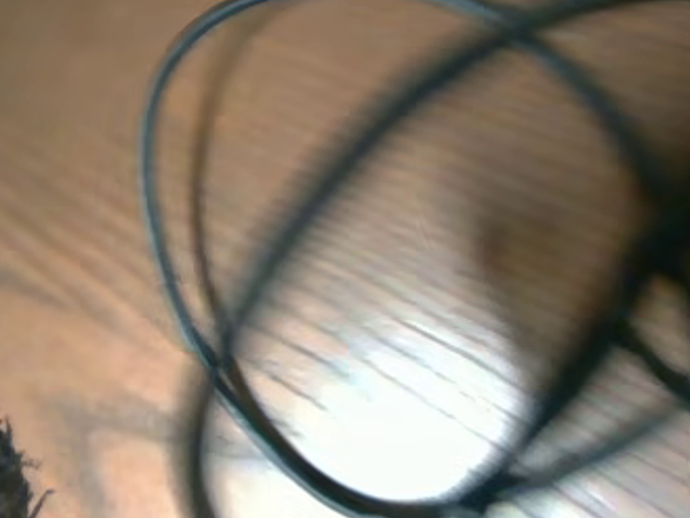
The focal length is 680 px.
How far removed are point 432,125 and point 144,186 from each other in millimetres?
96

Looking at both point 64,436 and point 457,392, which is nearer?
point 457,392

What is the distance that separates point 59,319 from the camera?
0.757 feet

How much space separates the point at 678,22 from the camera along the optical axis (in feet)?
0.50

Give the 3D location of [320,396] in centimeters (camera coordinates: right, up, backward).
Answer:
(-0.7, -3.7, -18.9)

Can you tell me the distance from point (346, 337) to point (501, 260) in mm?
47

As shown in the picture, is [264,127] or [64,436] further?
[64,436]

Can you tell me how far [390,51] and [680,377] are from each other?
107 millimetres

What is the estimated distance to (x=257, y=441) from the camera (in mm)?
197

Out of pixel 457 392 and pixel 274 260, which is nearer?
pixel 457 392

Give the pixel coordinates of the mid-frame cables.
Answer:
(676, 236)

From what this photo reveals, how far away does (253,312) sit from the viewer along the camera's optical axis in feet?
0.65

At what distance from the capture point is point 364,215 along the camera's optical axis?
0.18 meters

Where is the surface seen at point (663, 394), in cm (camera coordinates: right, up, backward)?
(7.1, -3.0, -15.3)

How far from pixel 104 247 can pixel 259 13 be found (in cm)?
9.0

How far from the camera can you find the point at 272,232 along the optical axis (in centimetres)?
19.6

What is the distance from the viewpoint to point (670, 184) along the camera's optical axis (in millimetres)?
153

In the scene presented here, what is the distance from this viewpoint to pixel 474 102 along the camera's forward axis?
0.563ft
